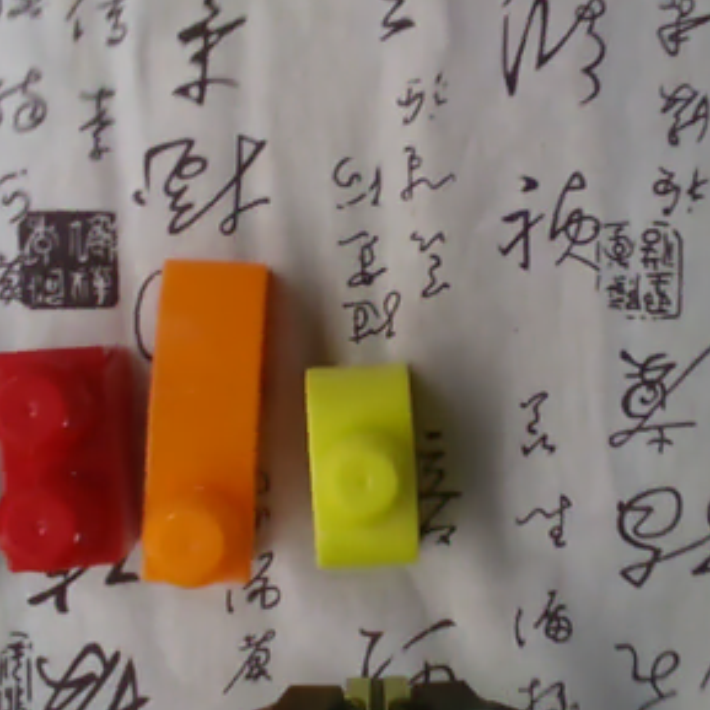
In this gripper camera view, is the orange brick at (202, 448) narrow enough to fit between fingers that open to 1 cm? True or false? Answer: false
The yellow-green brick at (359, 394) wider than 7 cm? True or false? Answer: false
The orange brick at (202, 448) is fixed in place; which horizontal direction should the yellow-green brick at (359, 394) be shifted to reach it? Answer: left
